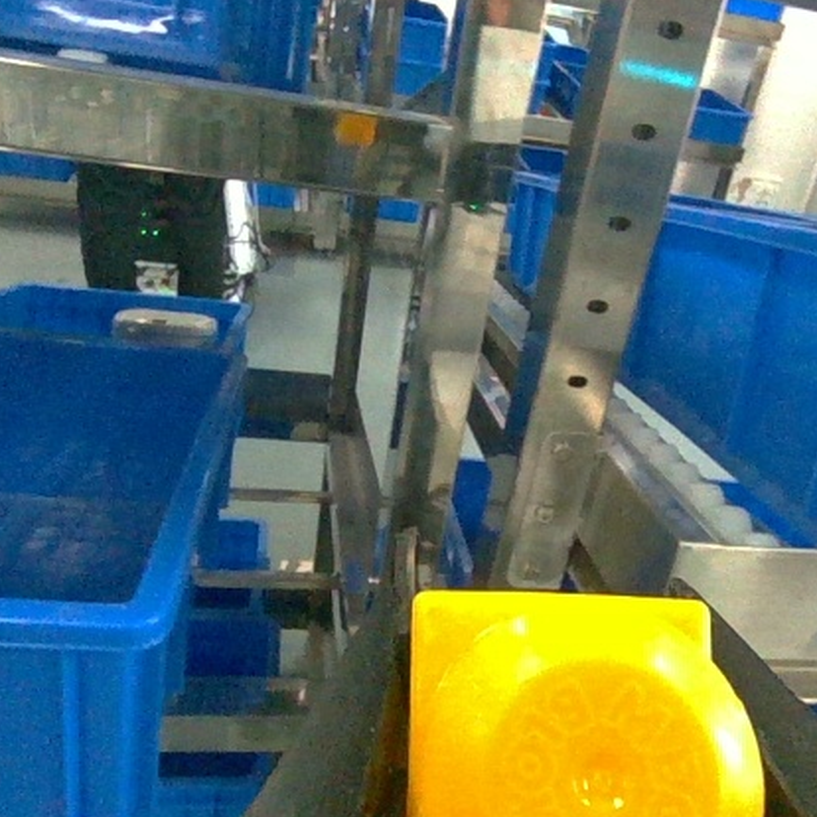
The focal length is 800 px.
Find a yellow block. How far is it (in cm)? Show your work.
Position in the image: (589, 762)
Edges: (411, 743), (754, 743)
Size in the image = 754 - 411 = 343 px
Physical size: about 2.8 cm
Depth = focal length * physical size / size in the image = 800 * 2.8 / 343 = 6.5 cm
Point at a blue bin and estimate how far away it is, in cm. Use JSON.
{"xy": [14, 482], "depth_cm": 79.1}
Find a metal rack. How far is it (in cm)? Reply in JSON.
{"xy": [628, 539], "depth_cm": 49.8}
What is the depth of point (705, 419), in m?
0.654
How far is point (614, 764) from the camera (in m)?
0.065
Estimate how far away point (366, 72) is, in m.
0.940
